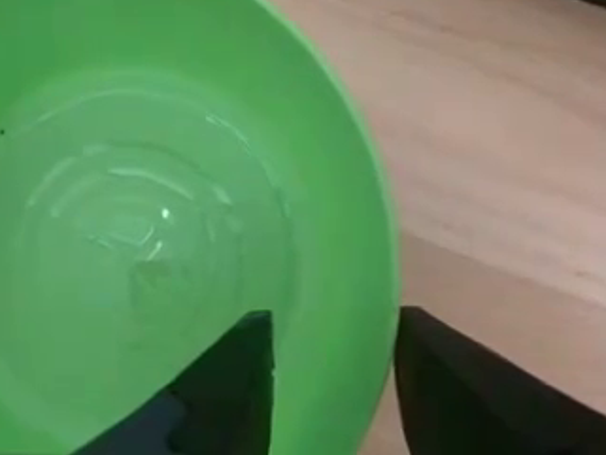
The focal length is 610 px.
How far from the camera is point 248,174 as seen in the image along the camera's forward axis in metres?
0.137

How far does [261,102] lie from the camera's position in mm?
129

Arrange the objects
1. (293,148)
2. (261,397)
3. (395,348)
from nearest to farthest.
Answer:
1. (261,397)
2. (395,348)
3. (293,148)

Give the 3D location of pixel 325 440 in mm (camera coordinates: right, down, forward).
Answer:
(4, 39, 112)

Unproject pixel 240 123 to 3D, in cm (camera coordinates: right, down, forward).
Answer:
(-1.4, -2.3, 13.4)

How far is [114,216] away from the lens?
13.8 centimetres

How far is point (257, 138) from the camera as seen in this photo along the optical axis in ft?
0.441

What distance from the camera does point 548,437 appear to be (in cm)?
6.3

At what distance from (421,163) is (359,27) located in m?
0.035

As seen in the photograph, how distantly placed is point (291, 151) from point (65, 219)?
55 mm

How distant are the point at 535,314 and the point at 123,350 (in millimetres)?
96

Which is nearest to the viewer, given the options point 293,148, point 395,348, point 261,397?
point 261,397

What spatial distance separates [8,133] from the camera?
5.28 inches

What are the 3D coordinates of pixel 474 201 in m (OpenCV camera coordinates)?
(0.039, -0.006, 0.141)

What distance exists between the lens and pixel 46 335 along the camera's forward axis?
0.140 meters

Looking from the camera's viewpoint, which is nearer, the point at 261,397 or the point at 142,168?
the point at 261,397

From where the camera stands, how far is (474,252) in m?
0.141

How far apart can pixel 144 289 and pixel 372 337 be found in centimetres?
5.6

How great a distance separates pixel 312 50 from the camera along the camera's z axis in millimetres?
114

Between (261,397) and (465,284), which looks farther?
(465,284)

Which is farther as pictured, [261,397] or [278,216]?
[278,216]

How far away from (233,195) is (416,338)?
0.201 feet

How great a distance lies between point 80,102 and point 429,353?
9.5cm
